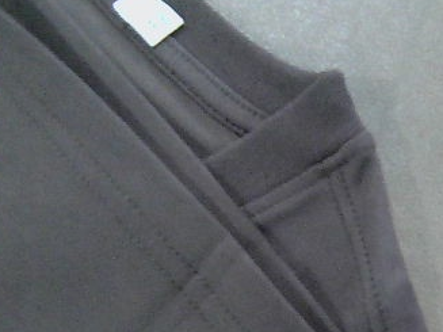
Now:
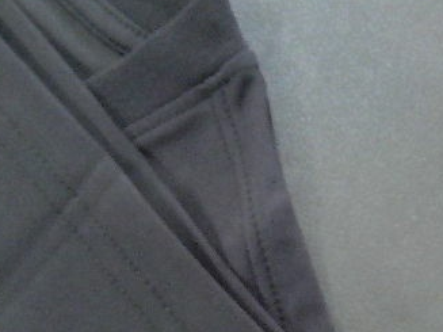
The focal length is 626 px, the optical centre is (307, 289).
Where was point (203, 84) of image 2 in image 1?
[321, 164]
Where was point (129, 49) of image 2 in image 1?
[247, 130]
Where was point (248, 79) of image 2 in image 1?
[367, 159]
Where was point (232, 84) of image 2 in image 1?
[351, 164]
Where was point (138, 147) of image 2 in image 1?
[257, 224]
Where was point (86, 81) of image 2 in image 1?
[204, 161]
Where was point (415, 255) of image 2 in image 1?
out of view
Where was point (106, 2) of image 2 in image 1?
[222, 84]
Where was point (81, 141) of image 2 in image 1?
[201, 219]
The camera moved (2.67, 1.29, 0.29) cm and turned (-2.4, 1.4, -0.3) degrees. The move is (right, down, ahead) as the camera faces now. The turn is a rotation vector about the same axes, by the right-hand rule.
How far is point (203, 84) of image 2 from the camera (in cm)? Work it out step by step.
In image 1: (321, 164)
Lens distortion: small
Corrected for the turn = (321, 164) rotated by (2.4, -1.4, 0.3) degrees = (306, 137)
Parallax in x = 306 − 203 = 103 px
Pixels from centre = 306 − 307 = -1 px
Depth = (focal length × move right − pixels from centre × move ahead) / parallax = (626 × 2.67 − (-1) × 0.29) / 103 = (1671.42 − (-0.29)) / 103 = 1671.71 / 103 = 16.2 cm
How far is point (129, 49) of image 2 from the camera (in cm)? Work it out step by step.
In image 1: (247, 130)
Lens distortion: small
Corrected for the turn = (247, 130) rotated by (2.4, -1.4, 0.3) degrees = (232, 101)
Parallax in x = 232 − 129 = 103 px
Pixels from centre = 232 − 307 = -75 px
Depth = (focal length × move right − pixels from centre × move ahead) / parallax = (626 × 2.67 − (-75) × 0.29) / 103 = (1671.42 − (-21.75)) / 103 = 1693.17 / 103 = 16.4 cm
